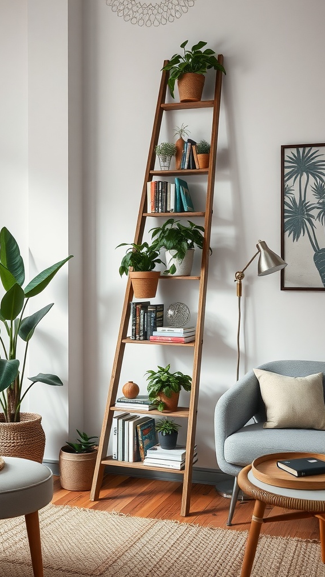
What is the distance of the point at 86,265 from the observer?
12.5ft

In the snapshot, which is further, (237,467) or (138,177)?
(138,177)

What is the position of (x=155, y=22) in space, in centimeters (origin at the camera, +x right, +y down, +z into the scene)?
(-4, -163, 360)

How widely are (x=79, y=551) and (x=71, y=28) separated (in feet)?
9.73

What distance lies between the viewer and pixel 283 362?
318 centimetres

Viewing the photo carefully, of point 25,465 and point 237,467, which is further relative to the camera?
point 237,467

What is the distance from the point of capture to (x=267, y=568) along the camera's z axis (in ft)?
7.82

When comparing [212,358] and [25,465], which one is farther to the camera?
[212,358]

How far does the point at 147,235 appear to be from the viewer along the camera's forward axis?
3632 millimetres

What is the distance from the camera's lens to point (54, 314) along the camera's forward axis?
12.1ft

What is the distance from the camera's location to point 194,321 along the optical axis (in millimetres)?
3523

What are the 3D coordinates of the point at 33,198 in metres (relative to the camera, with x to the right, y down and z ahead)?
(-0.82, -0.57, 3.72)

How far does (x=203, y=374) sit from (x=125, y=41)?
2.11 metres

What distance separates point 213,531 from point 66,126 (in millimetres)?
2450

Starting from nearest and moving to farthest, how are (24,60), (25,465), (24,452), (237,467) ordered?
(25,465) → (237,467) → (24,452) → (24,60)

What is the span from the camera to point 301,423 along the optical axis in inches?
113

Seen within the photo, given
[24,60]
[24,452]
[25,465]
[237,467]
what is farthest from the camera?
[24,60]

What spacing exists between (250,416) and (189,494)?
506 millimetres

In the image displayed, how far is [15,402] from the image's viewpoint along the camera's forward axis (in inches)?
133

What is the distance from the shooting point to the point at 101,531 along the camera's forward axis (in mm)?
2745

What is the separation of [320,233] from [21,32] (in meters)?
2.35

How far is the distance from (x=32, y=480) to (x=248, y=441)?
1053 millimetres

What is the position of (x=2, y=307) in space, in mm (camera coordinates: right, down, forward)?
(-882, 104, 3238)
